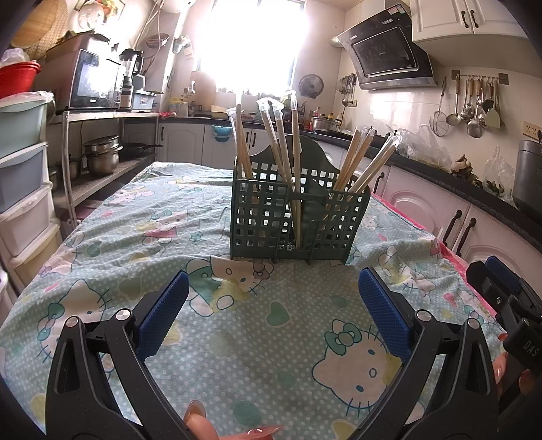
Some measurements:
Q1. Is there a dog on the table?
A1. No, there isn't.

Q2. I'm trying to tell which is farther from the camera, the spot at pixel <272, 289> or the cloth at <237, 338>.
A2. spot at pixel <272, 289>

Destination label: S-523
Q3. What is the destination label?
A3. The destination label is S-523.

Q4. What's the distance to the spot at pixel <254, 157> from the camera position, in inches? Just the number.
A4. 11.3

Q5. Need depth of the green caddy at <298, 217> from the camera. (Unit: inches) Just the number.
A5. 10.1

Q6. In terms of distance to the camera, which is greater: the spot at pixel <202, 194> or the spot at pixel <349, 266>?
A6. spot at pixel <202, 194>

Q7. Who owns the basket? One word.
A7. Unknown

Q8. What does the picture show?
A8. A kitchen with a patterned cloth on a table, a dark green basket holding long sticks, and black gripper fingers in the foreground.

